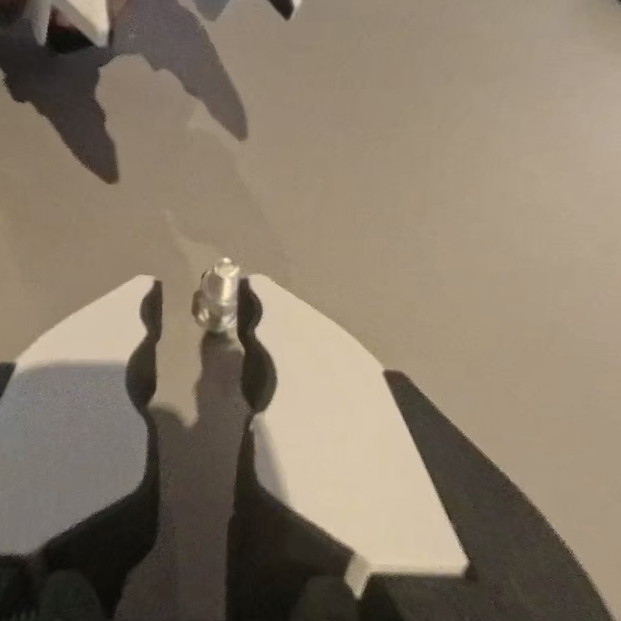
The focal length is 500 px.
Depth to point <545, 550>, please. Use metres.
It's about 0.072 meters away.
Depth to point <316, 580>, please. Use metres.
It's about 0.062 meters away.
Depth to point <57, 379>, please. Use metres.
It's about 0.082 meters away.
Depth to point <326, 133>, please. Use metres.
It's about 0.270 meters away.
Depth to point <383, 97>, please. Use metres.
It's about 0.292 meters away.
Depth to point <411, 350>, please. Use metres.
It's about 0.218 meters away.
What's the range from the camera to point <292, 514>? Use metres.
Approximately 0.068 meters.
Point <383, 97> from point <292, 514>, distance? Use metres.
It's about 0.268 meters.
